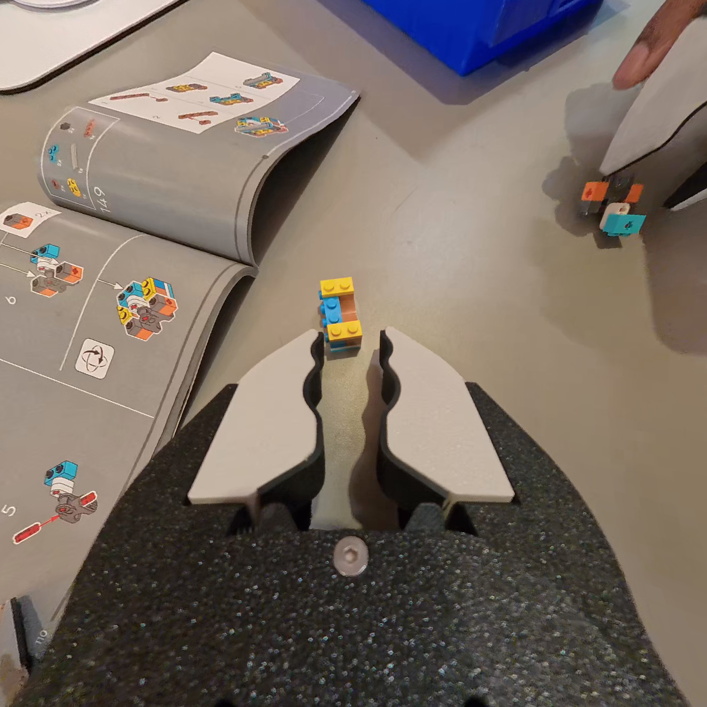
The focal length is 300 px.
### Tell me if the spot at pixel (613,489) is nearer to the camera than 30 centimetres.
Yes

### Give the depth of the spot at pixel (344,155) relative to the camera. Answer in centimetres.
Approx. 20.0 centimetres

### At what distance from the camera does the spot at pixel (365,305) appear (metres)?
Approx. 0.167 metres

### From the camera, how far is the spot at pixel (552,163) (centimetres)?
Approx. 20.3 centimetres

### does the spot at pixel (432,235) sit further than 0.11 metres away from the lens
Yes

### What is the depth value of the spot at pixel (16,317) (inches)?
Approx. 5.6 inches

